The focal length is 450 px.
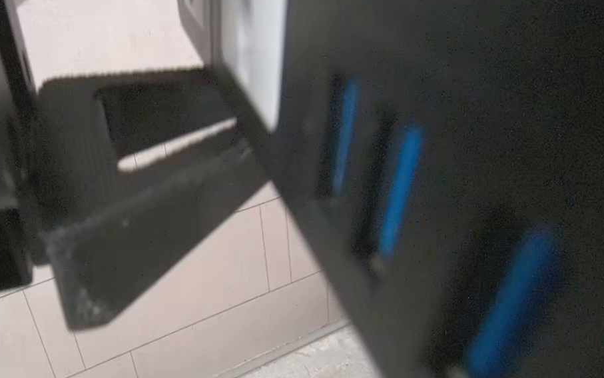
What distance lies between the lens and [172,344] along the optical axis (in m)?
0.54

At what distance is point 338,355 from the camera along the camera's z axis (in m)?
0.56

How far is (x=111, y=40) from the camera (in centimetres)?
44.0

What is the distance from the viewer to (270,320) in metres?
0.62

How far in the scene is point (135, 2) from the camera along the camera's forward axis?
0.45 meters

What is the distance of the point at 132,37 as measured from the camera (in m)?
0.45

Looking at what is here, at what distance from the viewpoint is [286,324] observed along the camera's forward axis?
64.1 centimetres

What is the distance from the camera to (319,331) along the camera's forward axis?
0.66 m

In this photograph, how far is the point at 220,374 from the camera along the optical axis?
1.924ft
